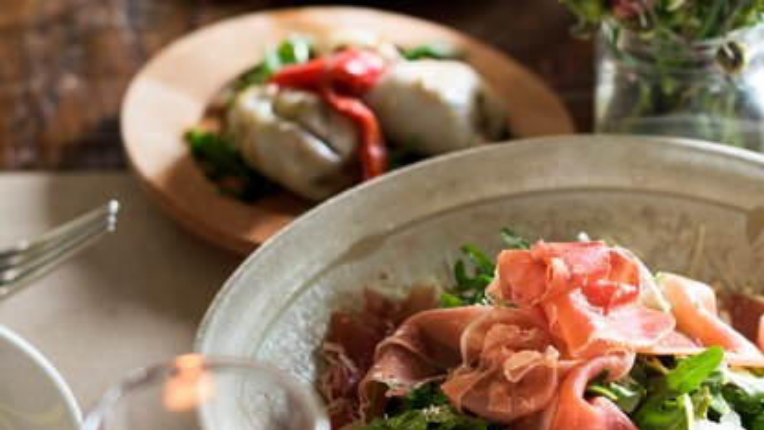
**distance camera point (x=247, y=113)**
100 cm.

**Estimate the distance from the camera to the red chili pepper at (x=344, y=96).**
101 cm.

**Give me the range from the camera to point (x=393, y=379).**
81 cm.

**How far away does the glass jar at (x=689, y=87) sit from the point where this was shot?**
95 cm.

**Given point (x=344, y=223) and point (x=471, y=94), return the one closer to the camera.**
Point (x=344, y=223).

